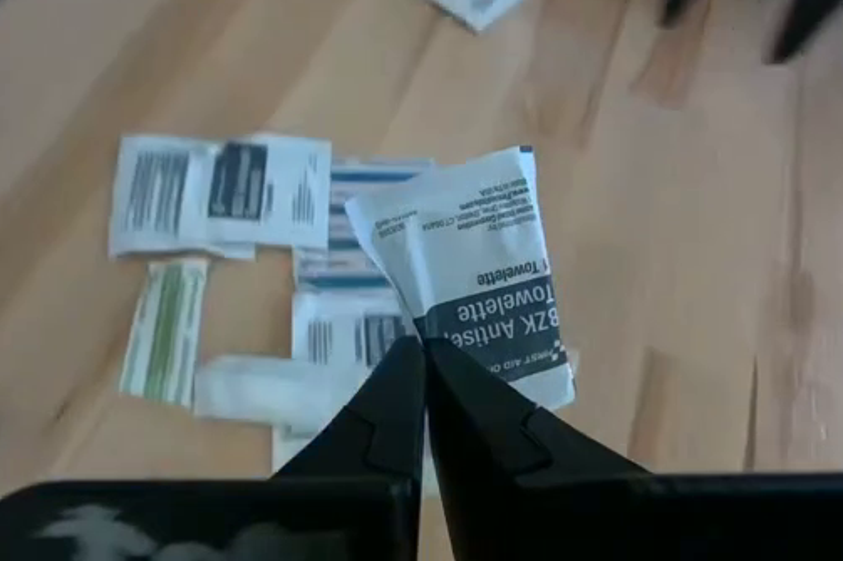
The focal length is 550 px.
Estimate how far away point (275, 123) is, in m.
0.233
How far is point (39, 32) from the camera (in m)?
0.237
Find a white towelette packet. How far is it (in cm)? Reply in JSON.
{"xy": [478, 263], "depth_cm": 11.0}
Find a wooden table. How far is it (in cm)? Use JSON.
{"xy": [687, 228], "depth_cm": 23.7}
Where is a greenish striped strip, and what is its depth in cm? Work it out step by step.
Position in the image: (168, 325)
Edges: (155, 398), (173, 260)
Apparent size = sqrt((173 - 155)**2 + (398 - 260)**2) = 139 px
True size ~ 5.0 cm
Distance from the camera = focal length * true size / apparent size = 550 * 5.0 / 139 = 19.8 cm
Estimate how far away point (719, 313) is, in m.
0.221
